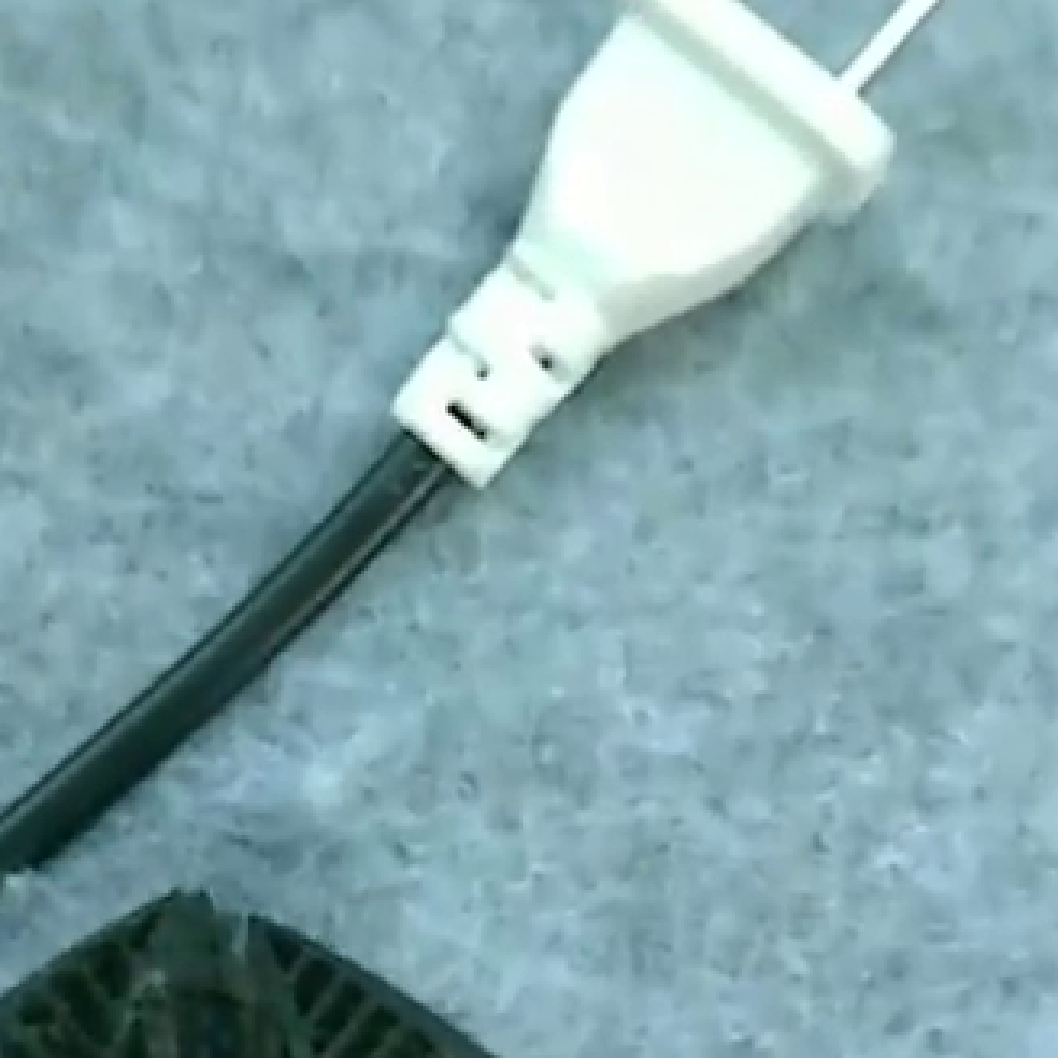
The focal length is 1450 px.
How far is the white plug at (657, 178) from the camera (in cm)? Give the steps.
Real size ≈ 2.1 cm
Opposite edges: (555, 123), (785, 247)
Size in pixels = sqrt((785 - 555)^2 + (247 - 123)^2) = 261 px
Depth = focal length * real size / size in pixels = 1450 * 2.1 / 261 = 11.7 cm
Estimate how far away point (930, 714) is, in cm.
13.1
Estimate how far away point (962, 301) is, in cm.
13.2
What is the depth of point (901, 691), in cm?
13.1
